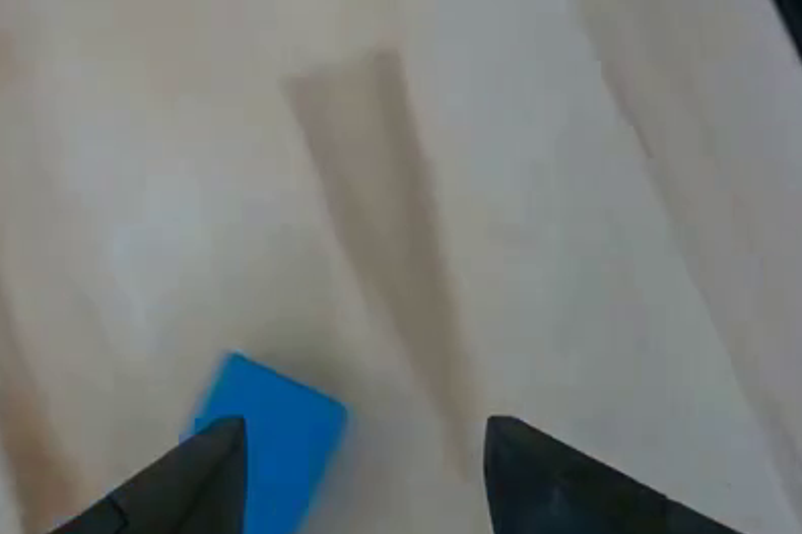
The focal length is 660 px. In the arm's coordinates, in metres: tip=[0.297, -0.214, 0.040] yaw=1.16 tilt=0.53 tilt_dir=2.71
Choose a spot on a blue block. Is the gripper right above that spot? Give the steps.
Blue block: at (269, 457)
Spot straight below the gripper: (352, 452)
Offset right in the image ≈ -0.019 m
Offset up in the image ≈ -0.001 m
Image right, in the arm's axes = (cos(yaw), sin(yaw)) = (cos(1.16), sin(1.16)) = (0.399, 0.917)
Image up, in the arm's axes = (-sin(yaw), cos(yaw)) = (-0.917, 0.399)
Move = offset right · image right + offset up · image up = -0.019 · (0.399, 0.917) + (-0.001) · (-0.917, 0.399) = (-0.007, -0.018) m
New position = tip + move = (0.297, -0.214) + (-0.007, -0.018) = (0.290, -0.232) m
Length of the move = √((-0.007)² + (-0.018)²) = 0.019 m
Lined up (within 0.02 m)? 0.019 < 0.02, so yes
